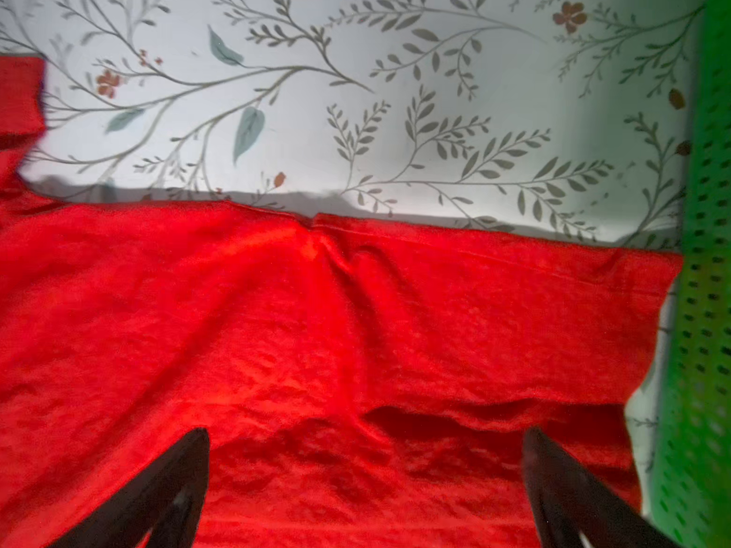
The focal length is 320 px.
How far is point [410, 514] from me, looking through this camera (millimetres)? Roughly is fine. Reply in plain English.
The range from the camera to point [410, 514] is 162 mm.

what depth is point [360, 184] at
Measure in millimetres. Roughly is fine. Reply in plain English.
Point [360, 184] lies at roughly 177 mm from the camera.

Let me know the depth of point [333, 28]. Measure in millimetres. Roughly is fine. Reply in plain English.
The camera is separated from point [333, 28] by 171 mm.

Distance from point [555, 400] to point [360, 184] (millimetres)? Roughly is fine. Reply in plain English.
The estimated distance from point [555, 400] to point [360, 184] is 155 mm.

